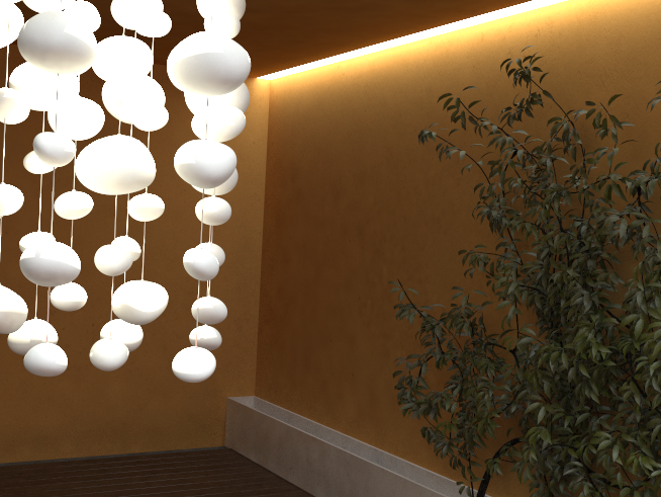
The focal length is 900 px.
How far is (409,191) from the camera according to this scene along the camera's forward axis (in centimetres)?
564

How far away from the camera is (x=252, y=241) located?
7308 mm

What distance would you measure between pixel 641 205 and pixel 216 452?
4256 mm

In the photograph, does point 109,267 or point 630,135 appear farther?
point 630,135

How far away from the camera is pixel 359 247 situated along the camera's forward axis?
6106 mm

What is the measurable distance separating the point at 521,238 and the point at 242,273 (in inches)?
120

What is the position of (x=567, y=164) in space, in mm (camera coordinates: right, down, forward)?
(1171, -415, 4520)

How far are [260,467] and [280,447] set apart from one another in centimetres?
32

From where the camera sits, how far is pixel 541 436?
3.81 m

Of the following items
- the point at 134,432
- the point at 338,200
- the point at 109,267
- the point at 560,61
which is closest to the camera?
the point at 109,267

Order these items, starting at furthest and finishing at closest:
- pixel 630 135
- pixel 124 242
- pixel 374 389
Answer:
pixel 374 389 → pixel 630 135 → pixel 124 242

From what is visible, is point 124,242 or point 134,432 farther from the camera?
point 134,432

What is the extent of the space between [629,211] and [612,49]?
99cm

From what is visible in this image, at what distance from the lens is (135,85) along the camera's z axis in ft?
6.83

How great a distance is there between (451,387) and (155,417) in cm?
315

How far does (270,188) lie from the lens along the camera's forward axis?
7260mm

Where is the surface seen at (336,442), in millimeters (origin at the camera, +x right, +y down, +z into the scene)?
(37, 1351, 6234)

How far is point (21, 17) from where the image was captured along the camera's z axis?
1.82 m

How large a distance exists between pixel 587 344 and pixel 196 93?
2.55 m

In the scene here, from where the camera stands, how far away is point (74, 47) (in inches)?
60.2

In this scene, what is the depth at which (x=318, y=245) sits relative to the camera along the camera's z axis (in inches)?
259

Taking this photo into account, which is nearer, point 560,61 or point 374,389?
point 560,61

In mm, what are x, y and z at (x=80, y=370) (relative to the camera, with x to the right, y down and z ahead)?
(-1874, 916, 6613)
